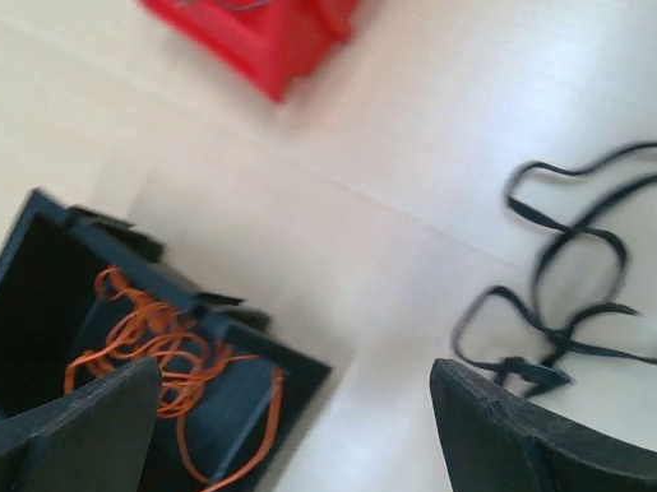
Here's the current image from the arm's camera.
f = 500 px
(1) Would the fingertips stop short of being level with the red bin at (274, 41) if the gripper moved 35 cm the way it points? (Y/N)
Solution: N.
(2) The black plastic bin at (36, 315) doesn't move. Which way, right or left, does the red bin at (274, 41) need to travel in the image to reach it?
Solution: Left.
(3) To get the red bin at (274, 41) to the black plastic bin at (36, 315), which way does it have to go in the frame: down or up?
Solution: Down.
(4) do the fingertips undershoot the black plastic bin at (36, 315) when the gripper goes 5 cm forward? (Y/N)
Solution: Y.
